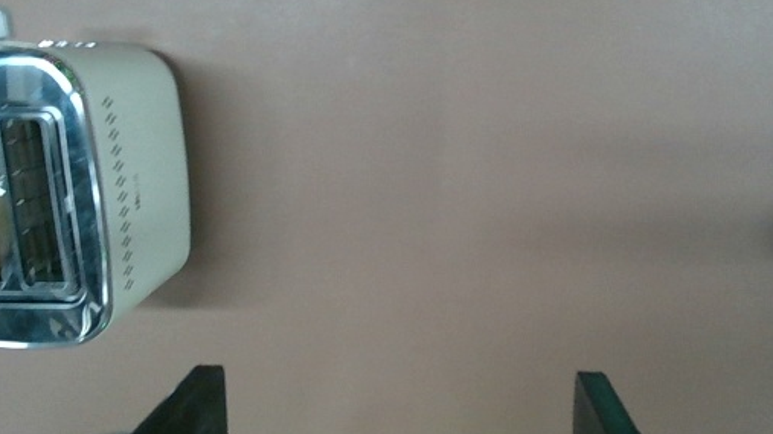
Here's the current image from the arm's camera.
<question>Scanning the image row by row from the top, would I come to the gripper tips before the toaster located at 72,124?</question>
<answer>no</answer>
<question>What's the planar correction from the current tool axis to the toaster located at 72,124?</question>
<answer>27.2 cm left, then 8.0 cm up</answer>
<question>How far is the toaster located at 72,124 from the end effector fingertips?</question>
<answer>about 41.0 cm</answer>
